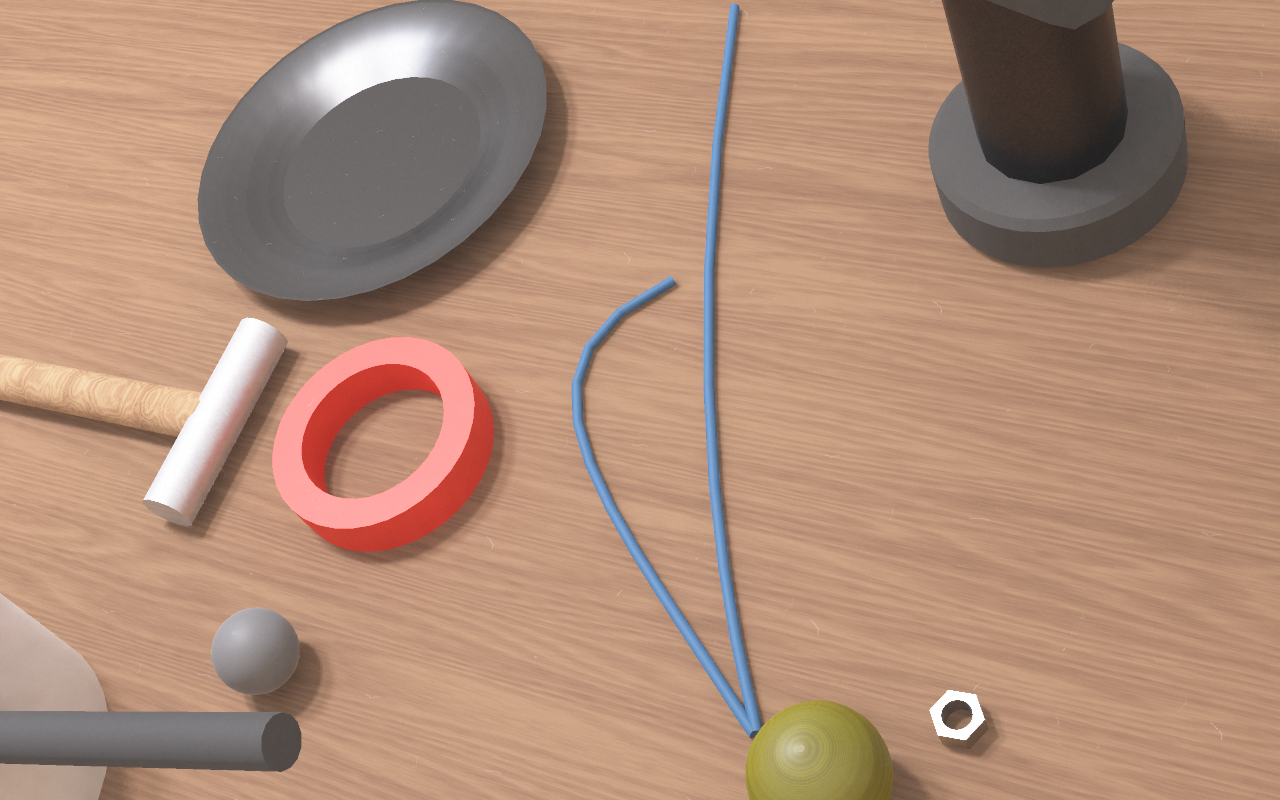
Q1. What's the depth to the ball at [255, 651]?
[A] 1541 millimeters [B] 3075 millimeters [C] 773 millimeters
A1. C

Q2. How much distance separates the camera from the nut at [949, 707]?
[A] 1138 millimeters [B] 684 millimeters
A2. B

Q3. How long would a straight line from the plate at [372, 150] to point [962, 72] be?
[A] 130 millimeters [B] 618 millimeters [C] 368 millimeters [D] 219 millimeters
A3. C

